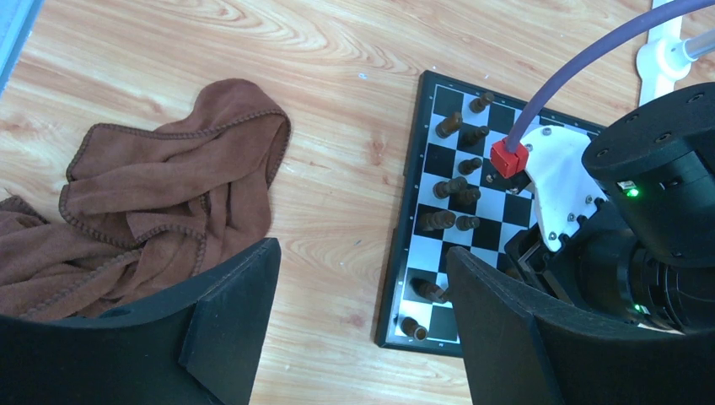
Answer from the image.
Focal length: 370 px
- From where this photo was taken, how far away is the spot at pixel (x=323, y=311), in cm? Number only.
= 34.4
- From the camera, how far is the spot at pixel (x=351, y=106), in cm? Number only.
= 37.0
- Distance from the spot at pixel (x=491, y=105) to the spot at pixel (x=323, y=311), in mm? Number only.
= 276
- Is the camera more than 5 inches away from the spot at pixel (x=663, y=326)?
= yes
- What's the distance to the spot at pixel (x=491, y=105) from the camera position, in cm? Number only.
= 39.0
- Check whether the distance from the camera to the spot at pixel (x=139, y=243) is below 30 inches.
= yes
